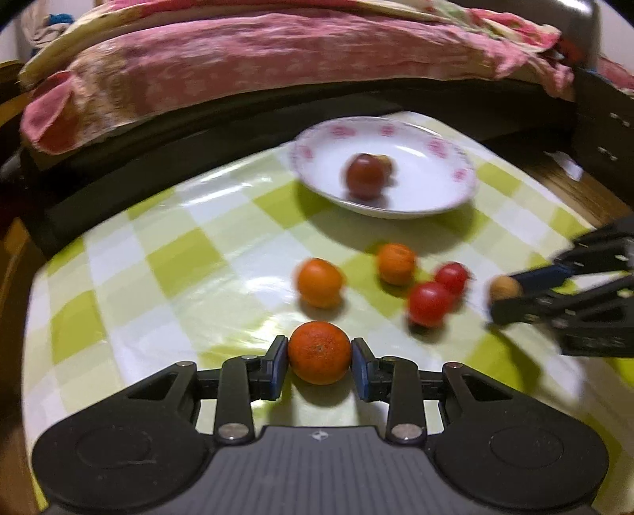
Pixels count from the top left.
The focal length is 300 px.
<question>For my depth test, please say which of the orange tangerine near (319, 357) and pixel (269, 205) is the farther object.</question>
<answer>pixel (269, 205)</answer>
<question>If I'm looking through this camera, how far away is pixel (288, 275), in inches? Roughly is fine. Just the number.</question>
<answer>8</answer>
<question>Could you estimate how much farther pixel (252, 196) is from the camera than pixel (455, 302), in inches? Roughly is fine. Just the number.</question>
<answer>3</answer>
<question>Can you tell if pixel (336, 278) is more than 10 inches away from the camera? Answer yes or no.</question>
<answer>no</answer>
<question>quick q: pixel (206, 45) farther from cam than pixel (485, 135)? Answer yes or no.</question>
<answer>no</answer>
